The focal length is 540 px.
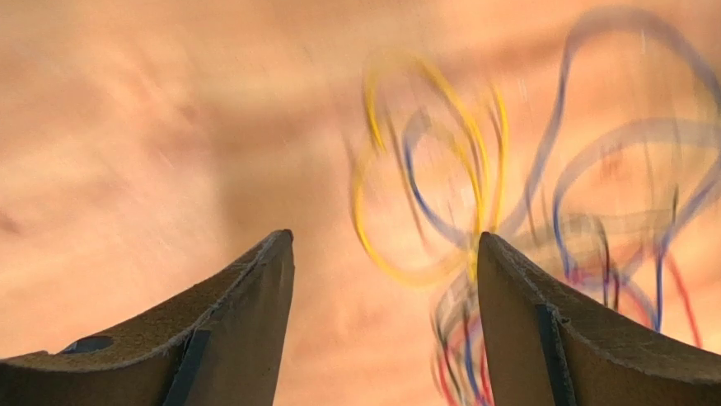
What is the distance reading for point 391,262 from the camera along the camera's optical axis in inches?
9.36

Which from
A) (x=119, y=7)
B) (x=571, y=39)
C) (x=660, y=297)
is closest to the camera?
(x=119, y=7)

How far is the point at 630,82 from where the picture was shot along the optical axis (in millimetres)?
250

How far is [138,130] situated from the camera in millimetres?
209

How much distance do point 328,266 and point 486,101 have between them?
0.101 metres

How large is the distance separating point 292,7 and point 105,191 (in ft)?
0.338

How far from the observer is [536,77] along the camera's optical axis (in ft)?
0.787

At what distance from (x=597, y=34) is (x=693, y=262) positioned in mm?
131

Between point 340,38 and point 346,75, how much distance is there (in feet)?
0.050

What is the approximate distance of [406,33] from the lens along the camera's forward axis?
225 mm

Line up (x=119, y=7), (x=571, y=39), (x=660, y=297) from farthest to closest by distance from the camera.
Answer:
(x=660, y=297)
(x=571, y=39)
(x=119, y=7)

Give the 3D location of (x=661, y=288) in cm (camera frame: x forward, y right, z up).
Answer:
(27.0, 15.6, -4.4)

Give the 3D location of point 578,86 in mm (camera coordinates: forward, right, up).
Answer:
(245, 103, 55)

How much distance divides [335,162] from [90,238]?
0.327ft

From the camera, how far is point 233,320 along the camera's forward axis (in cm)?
9.4

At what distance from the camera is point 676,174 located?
10.35 inches

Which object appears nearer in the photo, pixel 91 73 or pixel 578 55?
pixel 91 73

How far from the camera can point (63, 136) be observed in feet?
0.669

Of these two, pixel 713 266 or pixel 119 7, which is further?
pixel 713 266

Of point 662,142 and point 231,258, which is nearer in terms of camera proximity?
point 231,258

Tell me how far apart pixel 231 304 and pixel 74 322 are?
0.152m

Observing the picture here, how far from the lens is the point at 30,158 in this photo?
7.99 inches

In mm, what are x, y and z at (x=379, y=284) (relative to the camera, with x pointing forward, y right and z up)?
(238, 9, -36)
